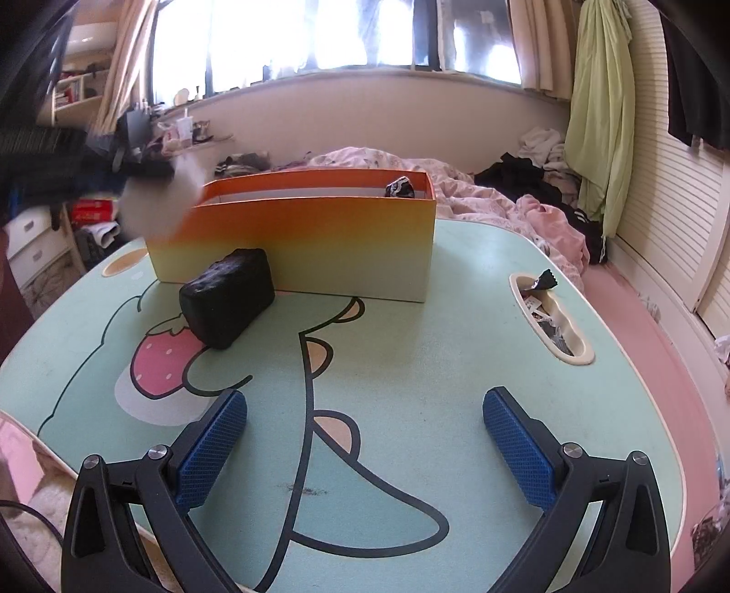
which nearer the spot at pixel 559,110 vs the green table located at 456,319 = green table located at 456,319
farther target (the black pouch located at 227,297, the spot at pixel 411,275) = spot at pixel 411,275
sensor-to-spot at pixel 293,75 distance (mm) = 1042
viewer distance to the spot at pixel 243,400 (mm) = 109
